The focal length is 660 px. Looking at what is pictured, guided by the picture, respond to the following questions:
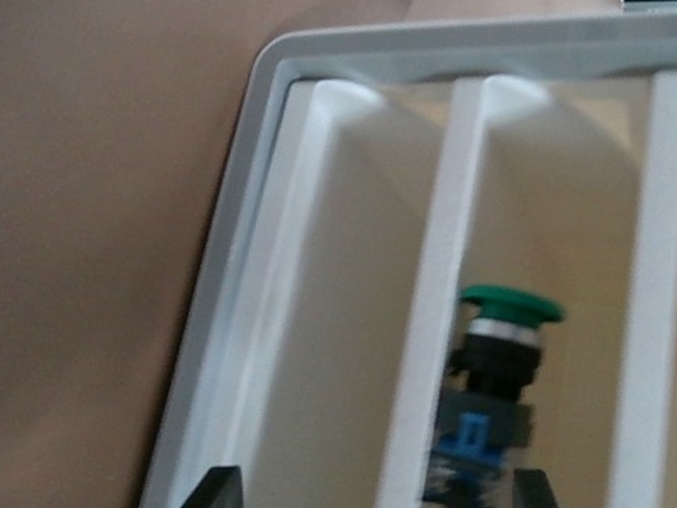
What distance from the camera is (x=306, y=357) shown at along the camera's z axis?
246 millimetres

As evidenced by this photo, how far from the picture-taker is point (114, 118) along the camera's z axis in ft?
0.67

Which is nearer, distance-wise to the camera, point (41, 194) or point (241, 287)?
point (41, 194)

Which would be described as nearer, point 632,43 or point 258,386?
point 632,43

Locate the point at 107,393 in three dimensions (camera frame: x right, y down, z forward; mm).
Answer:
(-71, 44, 214)

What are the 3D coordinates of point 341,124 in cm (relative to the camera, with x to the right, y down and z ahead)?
(0.2, -5.1, 26.5)

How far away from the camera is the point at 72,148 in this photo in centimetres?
19.4

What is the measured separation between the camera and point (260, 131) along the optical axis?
0.816ft

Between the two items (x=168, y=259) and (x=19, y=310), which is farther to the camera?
(x=168, y=259)

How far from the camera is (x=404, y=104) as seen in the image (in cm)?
26.1

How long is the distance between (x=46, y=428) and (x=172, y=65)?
118 millimetres

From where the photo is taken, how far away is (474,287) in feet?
0.76

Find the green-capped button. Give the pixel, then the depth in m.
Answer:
(506, 366), 0.223 m

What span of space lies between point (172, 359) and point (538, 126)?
161mm

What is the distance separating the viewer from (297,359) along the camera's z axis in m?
0.24

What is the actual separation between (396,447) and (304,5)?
0.19 meters

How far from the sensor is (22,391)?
188mm

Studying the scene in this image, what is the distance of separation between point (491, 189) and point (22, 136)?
0.16 metres
